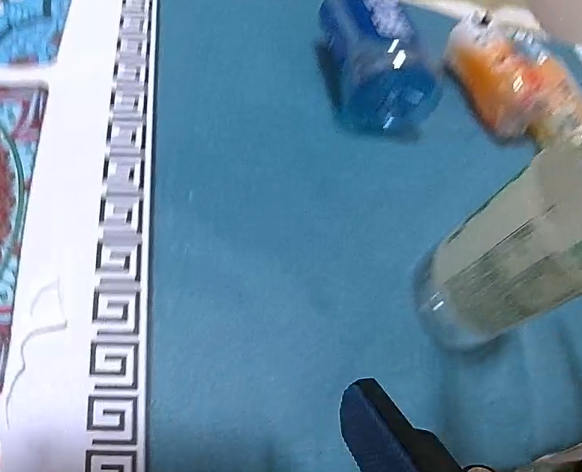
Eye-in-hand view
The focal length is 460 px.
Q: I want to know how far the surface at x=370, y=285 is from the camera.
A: 24.6 centimetres
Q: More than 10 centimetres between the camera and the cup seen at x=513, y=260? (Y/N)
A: Y
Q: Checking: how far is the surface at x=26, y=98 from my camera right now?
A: 22.9 centimetres
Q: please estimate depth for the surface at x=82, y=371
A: 17.9 centimetres
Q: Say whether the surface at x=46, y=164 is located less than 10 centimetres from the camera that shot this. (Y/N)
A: N
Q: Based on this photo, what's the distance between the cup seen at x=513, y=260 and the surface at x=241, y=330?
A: 12.8 centimetres
